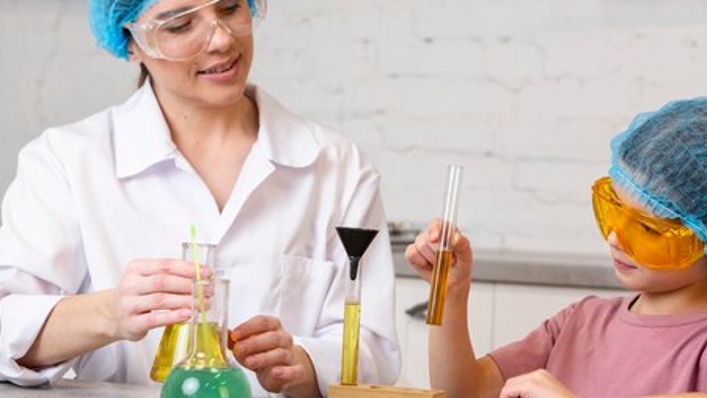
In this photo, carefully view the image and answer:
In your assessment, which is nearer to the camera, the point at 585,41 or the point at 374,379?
the point at 374,379

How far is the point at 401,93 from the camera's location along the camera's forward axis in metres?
3.89

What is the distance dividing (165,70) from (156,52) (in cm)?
6

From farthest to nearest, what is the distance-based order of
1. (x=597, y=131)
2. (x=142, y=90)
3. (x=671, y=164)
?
(x=597, y=131)
(x=142, y=90)
(x=671, y=164)

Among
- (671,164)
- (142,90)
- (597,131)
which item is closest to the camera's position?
(671,164)

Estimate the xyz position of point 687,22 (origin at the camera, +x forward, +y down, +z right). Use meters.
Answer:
(3.61, -0.45, 0.85)

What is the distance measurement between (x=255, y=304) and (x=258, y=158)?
23 cm

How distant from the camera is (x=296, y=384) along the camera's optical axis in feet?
6.34

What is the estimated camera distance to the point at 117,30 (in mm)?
2198

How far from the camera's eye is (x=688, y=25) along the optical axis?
3.61 m

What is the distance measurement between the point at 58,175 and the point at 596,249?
1884mm

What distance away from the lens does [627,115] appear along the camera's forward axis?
3668 mm

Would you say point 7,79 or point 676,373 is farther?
point 7,79

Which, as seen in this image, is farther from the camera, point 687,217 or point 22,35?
point 22,35

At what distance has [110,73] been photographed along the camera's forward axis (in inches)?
165

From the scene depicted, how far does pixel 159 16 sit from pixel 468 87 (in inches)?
71.1

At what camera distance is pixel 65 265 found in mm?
2110

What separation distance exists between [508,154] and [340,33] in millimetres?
589

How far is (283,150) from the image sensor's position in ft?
7.30

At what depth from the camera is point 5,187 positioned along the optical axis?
428 cm

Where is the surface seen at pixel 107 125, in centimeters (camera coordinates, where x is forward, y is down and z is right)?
(224, -12, -39)

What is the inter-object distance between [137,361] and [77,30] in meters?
2.28

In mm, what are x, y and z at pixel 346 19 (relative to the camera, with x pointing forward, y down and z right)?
(3937, -499, -20)
